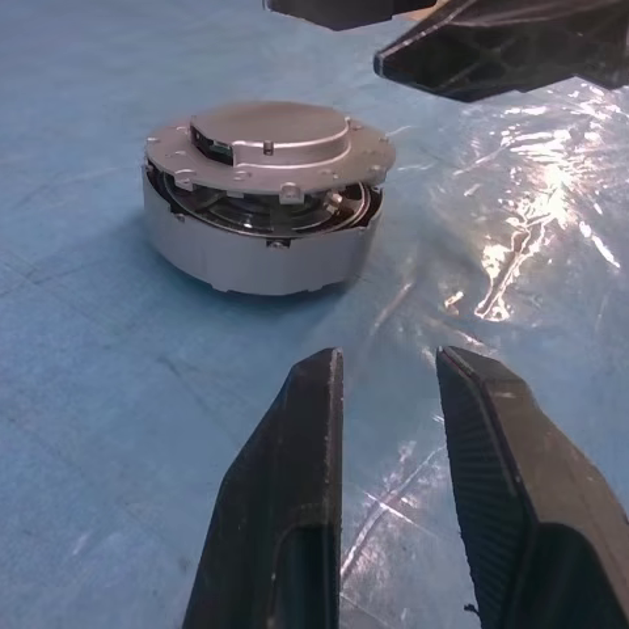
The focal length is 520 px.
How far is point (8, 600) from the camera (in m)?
0.111
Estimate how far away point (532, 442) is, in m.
0.069
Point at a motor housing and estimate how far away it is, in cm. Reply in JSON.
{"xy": [262, 211], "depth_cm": 17.7}
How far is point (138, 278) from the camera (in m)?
0.192
